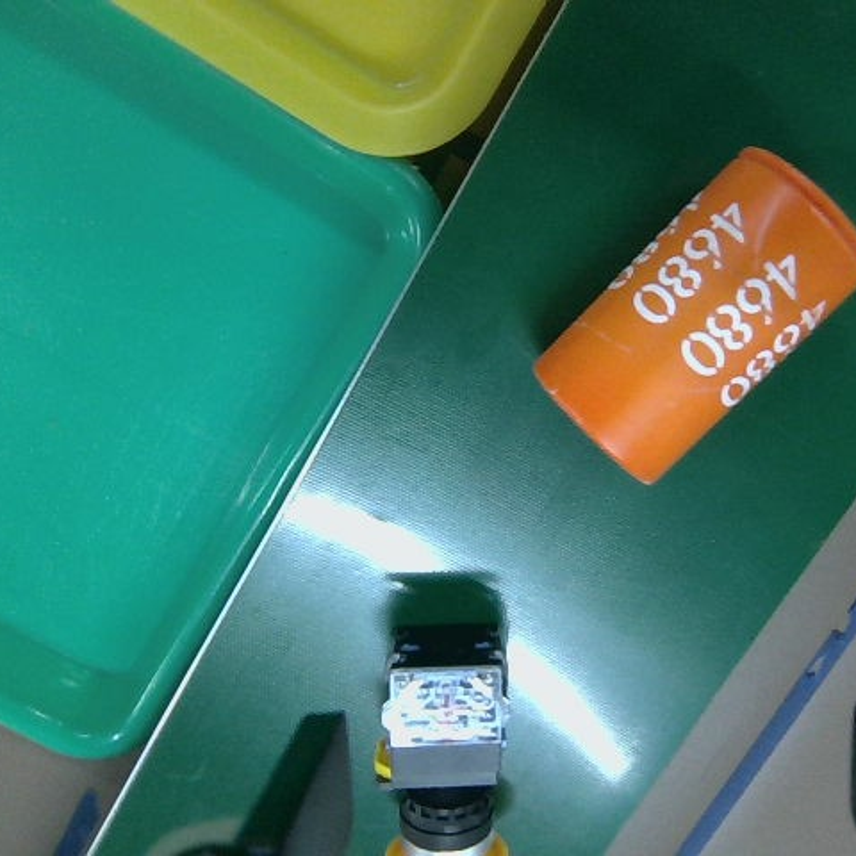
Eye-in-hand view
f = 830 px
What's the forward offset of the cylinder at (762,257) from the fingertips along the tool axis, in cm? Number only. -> 4.9
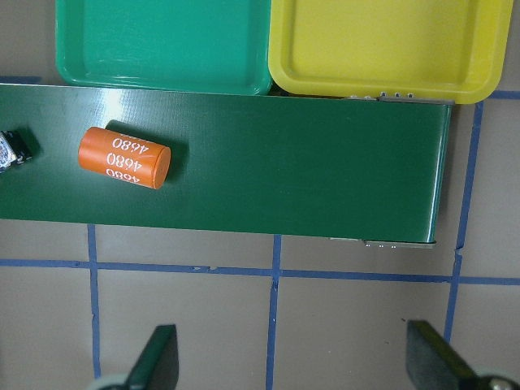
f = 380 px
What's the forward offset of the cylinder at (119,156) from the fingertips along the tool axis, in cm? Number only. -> 23.3
